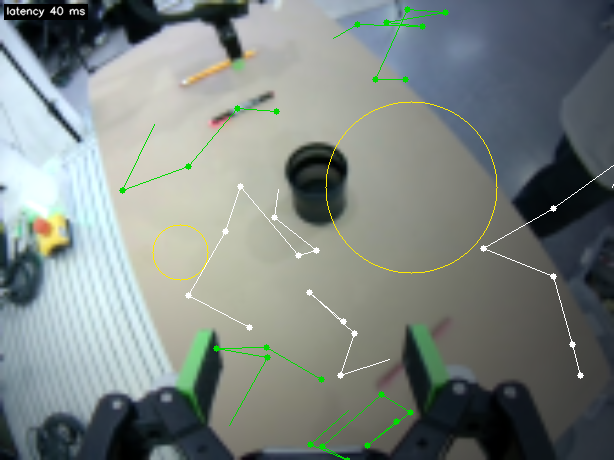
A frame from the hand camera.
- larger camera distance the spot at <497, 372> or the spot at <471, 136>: The spot at <471, 136>.
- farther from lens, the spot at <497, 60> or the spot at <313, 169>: The spot at <497, 60>.
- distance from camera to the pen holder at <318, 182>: 521 millimeters.
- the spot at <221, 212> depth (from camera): 552 millimeters.
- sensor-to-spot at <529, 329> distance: 444 millimeters.
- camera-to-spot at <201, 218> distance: 552 millimeters.
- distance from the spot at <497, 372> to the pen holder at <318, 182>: 392 millimeters.
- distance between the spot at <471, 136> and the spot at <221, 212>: 1589 millimeters.
